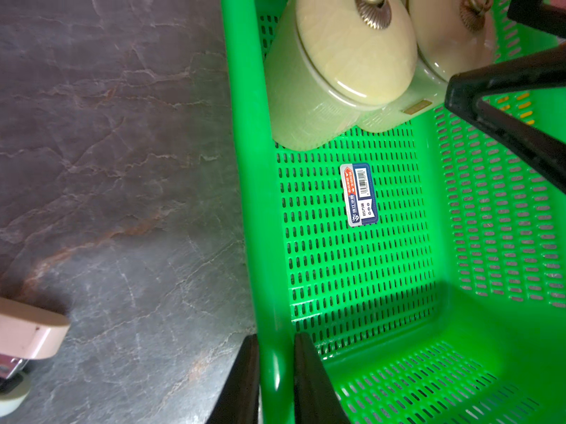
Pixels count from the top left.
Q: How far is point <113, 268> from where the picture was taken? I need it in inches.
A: 6.1
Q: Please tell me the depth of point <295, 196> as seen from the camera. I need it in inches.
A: 8.0
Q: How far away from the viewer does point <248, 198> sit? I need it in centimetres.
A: 9.3
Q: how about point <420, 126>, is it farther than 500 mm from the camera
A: no
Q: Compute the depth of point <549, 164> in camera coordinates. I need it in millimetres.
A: 107
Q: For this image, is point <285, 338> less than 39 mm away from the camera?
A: no
